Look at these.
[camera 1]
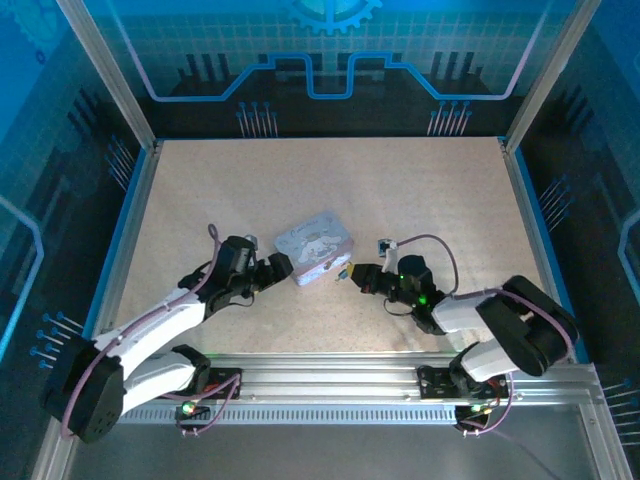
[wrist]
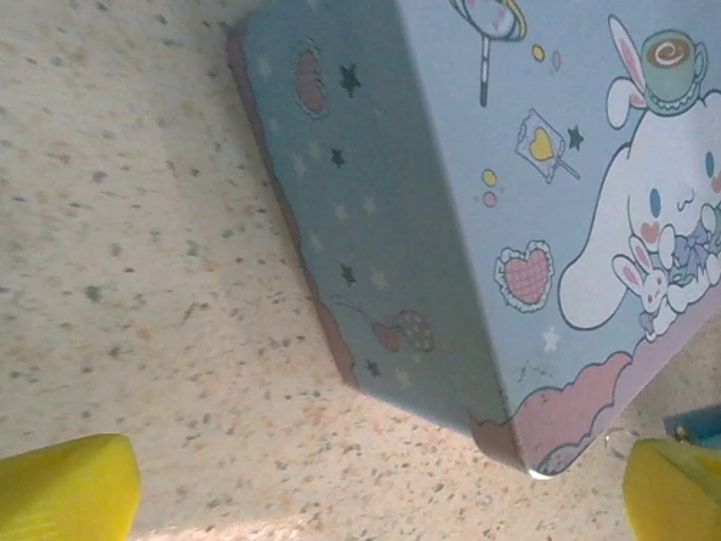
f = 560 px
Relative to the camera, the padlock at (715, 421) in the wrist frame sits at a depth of twenty centimetres.
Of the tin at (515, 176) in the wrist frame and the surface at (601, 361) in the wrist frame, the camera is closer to the tin at (515, 176) in the wrist frame.
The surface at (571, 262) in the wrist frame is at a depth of thirteen centimetres.
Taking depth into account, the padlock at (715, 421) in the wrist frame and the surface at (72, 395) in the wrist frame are twenty-one centimetres apart.
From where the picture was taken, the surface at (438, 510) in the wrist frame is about twenty-one centimetres away.
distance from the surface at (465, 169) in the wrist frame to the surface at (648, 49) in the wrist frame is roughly eight centimetres
